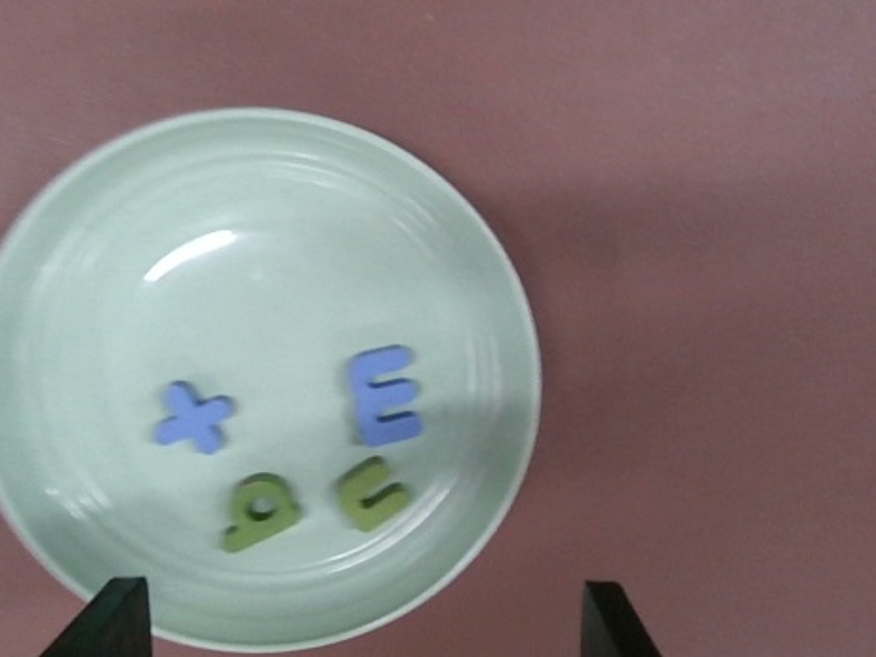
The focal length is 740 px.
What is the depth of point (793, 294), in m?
0.308
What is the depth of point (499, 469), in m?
0.282
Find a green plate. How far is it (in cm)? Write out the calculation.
Position in the image: (256, 372)
Edges: (0, 249), (507, 508)
Size in pixels = √((507 - 0)² + (508 - 249)²) = 569 px
True size ≈ 19.9 cm
Distance = focal length × true size / size in pixels = 740 × 19.9 / 569 = 25.9 cm
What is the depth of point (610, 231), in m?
0.293
